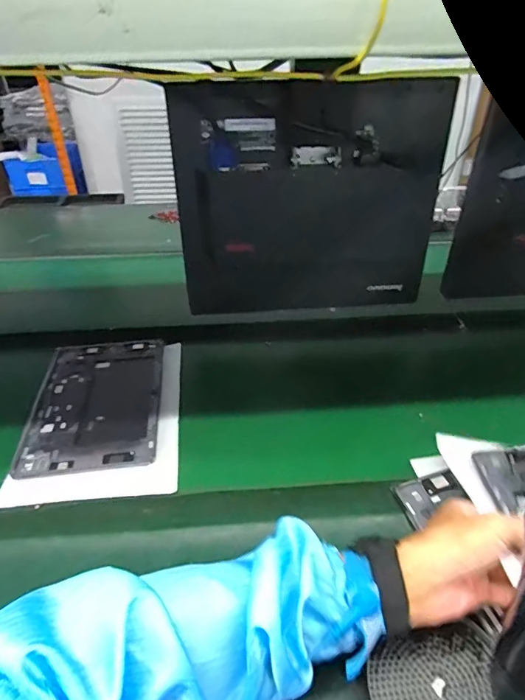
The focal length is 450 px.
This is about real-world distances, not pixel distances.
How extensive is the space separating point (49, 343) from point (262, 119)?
0.482m

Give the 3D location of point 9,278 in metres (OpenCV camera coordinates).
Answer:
(-0.559, -0.158, 0.992)

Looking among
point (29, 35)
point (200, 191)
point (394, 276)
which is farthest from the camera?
point (394, 276)

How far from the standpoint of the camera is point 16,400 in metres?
0.639

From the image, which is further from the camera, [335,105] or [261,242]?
[261,242]

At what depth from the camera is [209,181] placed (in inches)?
23.17

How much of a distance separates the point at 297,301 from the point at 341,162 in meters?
0.211

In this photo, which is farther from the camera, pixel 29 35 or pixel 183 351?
pixel 183 351

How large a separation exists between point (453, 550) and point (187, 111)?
549 mm

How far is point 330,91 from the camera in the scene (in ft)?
1.751

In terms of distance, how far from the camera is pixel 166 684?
0.250 m

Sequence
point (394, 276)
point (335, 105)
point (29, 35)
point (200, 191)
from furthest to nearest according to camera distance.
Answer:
point (394, 276) > point (200, 191) > point (335, 105) > point (29, 35)

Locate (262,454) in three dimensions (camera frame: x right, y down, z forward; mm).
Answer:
(0, 125, 538)

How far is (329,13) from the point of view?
0.812ft

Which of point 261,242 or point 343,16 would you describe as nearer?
point 343,16

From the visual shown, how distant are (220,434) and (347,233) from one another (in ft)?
1.121

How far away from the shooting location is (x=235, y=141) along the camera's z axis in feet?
1.926

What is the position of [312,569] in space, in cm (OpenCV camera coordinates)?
(3.3, 14.8, 30.0)

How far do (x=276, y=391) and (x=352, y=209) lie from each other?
29.5cm

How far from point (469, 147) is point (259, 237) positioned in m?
0.308

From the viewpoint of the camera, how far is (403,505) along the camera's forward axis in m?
0.478

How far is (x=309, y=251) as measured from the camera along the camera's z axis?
657mm

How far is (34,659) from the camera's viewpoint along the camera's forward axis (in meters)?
0.227
